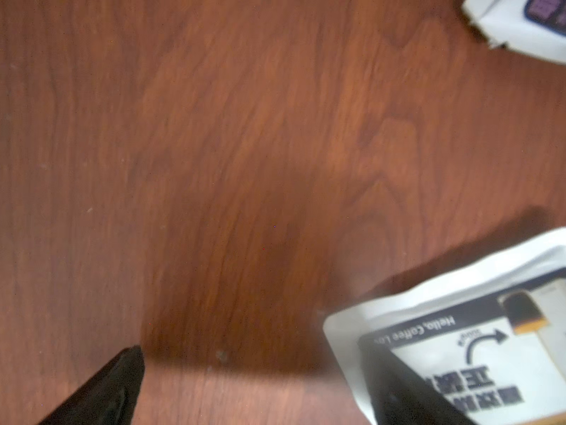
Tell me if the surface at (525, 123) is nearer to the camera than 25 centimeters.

yes

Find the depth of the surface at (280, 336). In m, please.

0.101 meters

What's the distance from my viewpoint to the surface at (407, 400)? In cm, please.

7.3 centimeters

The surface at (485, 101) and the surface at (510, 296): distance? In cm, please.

7.2 centimeters

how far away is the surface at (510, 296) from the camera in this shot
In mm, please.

105 millimeters

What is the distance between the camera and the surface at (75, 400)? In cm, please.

5.8 centimeters

